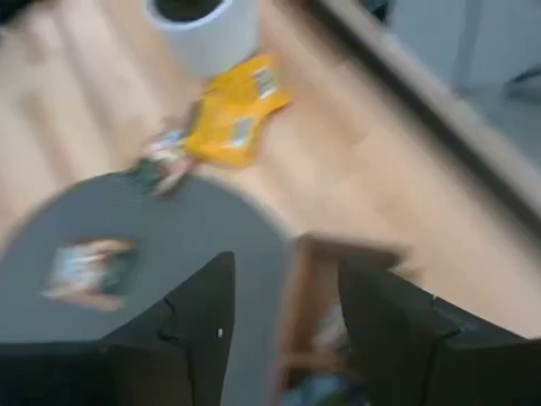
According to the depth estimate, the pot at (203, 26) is 0.318 m from the camera.
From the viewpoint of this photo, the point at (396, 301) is 0.075 m away.
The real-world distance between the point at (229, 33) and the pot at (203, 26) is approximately 0.030 m.
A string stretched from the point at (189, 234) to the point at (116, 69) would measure 0.224 m.
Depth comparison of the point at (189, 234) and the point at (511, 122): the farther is the point at (511, 122).
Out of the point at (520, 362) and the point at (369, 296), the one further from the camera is the point at (369, 296).
